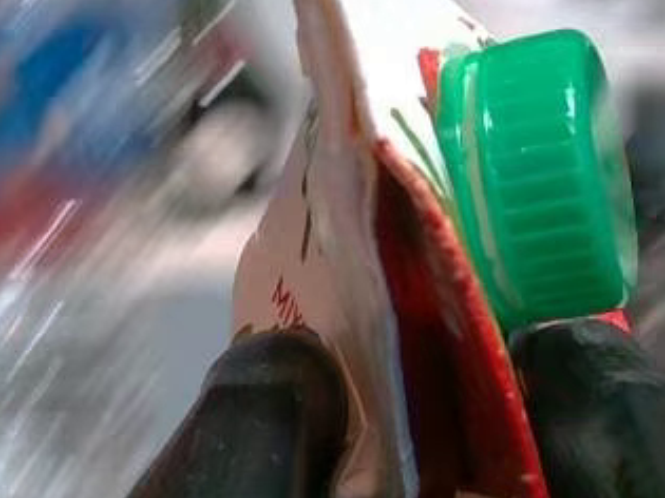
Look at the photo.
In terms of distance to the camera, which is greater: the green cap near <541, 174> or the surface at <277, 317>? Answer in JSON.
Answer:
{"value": "surface at <277, 317>"}
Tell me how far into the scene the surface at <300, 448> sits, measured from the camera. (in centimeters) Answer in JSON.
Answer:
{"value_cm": 6.9}
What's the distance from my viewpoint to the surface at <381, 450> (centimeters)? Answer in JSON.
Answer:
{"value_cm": 7.4}
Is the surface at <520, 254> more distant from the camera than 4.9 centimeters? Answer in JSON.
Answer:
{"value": true}
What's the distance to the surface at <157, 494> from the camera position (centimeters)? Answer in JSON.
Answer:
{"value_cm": 6.5}
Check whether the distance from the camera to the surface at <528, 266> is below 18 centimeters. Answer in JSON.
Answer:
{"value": true}
